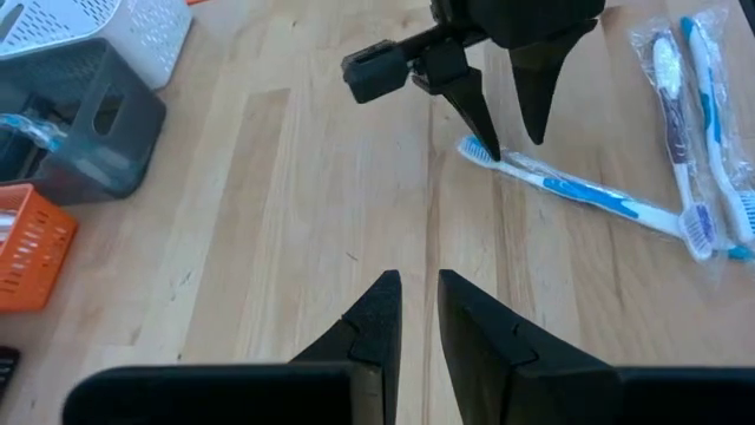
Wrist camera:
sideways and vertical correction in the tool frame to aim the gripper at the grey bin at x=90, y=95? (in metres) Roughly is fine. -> left: 0.26 m, up: 0.04 m
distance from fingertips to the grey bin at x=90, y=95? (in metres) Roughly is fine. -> 0.36 m
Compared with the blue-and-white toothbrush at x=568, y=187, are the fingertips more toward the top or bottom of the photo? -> bottom
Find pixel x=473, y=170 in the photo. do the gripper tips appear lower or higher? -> lower
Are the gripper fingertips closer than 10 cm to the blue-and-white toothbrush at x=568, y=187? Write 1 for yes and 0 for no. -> 0
